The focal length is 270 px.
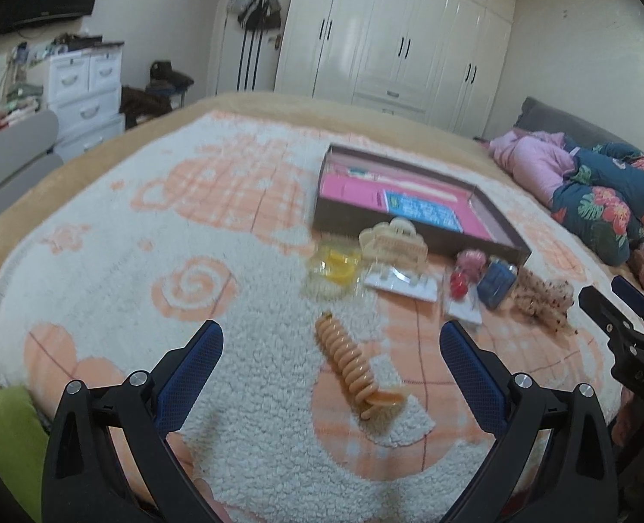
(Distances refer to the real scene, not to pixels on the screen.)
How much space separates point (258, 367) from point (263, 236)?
142 mm

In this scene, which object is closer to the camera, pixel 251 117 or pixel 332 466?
pixel 332 466

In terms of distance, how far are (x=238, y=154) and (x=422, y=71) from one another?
8.759ft

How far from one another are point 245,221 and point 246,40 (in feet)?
10.917

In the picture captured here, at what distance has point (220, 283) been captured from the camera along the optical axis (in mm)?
198

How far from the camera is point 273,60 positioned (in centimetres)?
239.5

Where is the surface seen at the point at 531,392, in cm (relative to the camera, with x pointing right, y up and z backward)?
(6.1, -3.9, -5.2)

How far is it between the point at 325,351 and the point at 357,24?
9.431ft

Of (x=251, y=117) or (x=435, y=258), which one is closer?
(x=435, y=258)

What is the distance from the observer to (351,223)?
282mm

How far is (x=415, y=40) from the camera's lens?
6.057 ft

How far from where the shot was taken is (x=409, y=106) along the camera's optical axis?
7.628 feet

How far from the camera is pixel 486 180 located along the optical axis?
2.239ft

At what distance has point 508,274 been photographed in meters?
0.220

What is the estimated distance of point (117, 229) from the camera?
21.9cm

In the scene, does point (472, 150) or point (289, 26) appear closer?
point (472, 150)

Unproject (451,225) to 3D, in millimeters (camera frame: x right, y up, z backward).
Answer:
(196, 54, -367)

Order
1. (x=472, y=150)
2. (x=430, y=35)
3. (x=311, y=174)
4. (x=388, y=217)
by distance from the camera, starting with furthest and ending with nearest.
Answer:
(x=430, y=35)
(x=472, y=150)
(x=311, y=174)
(x=388, y=217)

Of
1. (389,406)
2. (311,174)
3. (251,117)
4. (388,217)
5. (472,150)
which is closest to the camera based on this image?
(389,406)

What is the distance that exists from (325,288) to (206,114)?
695mm

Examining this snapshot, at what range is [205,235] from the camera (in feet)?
0.786

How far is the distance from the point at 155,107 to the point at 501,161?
193.0cm

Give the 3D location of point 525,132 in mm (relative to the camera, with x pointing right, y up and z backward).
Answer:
(941, 587, -850)
